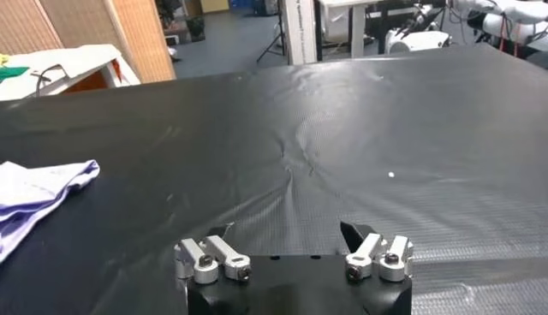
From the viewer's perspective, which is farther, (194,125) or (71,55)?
(71,55)

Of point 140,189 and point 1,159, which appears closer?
point 140,189

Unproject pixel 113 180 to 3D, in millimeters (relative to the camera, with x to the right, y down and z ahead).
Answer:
(-210, 24, 363)

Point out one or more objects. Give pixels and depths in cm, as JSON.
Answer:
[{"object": "T-shirt", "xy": [34, 185], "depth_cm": 34.2}]

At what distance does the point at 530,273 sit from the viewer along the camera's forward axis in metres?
0.20

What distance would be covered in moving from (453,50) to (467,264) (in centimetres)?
51.8

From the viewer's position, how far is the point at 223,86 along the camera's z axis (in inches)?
22.67

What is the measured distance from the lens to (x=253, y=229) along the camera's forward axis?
0.27 m

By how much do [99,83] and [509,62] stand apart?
1420 mm

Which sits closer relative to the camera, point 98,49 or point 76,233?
point 76,233

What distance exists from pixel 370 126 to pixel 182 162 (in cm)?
25.8

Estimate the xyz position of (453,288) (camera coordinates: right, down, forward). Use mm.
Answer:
(126, 90, 198)

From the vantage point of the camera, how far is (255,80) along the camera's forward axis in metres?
0.58

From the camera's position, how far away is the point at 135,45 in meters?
2.18

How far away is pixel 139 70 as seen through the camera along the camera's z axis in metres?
2.34

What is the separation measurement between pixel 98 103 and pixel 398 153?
1.973ft

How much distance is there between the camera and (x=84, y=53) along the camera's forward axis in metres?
1.05

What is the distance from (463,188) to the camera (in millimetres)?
272
